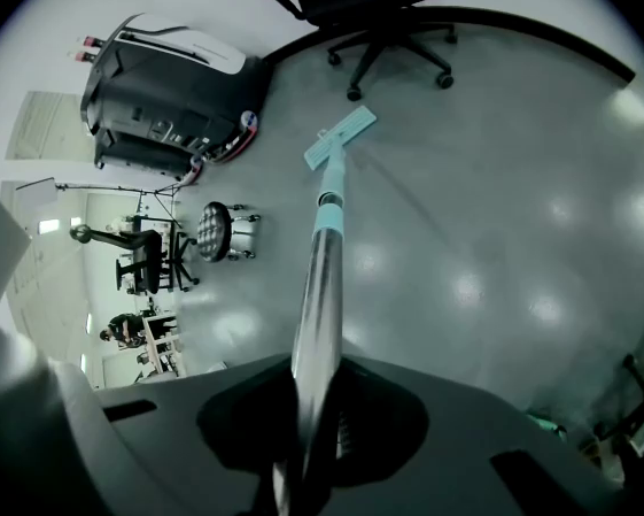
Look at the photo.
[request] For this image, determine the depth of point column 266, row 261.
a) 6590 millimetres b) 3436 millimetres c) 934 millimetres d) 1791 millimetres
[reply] c
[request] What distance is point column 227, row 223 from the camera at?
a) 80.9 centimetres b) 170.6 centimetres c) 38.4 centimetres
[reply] a
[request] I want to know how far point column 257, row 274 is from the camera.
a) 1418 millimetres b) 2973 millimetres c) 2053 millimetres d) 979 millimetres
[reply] d
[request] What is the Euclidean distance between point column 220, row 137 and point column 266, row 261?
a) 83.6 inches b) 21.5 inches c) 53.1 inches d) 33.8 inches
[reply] d
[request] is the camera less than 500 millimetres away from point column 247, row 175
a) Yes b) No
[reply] b
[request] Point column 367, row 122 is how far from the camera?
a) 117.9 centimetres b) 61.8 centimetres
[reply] b
